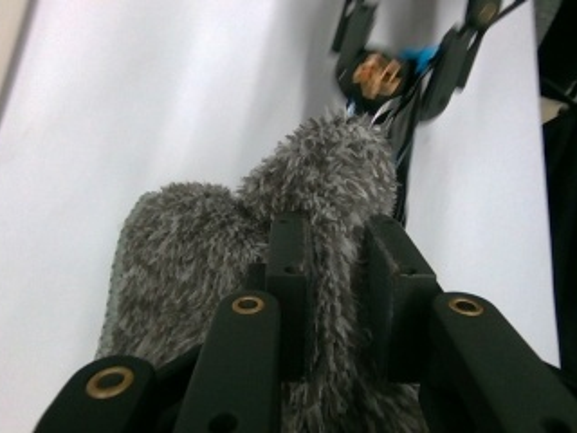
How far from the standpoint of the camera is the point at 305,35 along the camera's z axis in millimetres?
231

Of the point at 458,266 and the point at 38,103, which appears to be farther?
the point at 38,103

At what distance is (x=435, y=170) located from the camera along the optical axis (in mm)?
205

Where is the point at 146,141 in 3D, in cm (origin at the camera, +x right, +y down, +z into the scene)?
(-7.5, -4.0, 20.8)

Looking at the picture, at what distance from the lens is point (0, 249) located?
0.190m

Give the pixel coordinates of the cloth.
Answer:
[312,208]

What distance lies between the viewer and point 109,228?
19.4 cm

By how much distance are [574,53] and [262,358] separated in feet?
1.672

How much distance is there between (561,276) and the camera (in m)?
0.250

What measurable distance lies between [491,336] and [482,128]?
0.599ft

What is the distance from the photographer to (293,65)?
0.224 metres

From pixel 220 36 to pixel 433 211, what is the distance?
0.156 meters

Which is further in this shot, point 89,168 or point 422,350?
point 89,168

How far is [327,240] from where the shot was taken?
8.8 cm

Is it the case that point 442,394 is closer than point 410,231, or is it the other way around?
point 442,394

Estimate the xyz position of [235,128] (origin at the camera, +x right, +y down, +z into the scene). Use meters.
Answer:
(-0.028, -0.047, 0.211)

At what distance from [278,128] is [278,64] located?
0.138ft

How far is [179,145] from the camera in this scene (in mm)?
208
